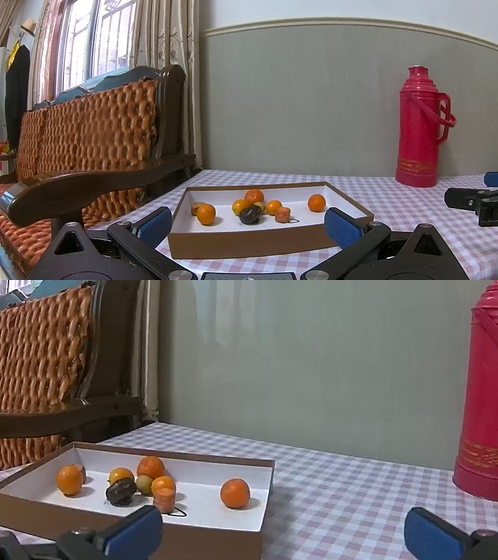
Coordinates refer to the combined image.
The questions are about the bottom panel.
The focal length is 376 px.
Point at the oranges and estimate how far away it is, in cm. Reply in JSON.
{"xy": [235, 494], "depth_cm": 45.3}
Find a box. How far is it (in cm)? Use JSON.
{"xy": [204, 543], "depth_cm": 32.3}
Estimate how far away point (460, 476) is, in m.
0.55
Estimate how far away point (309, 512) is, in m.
0.47
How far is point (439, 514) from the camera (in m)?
0.46
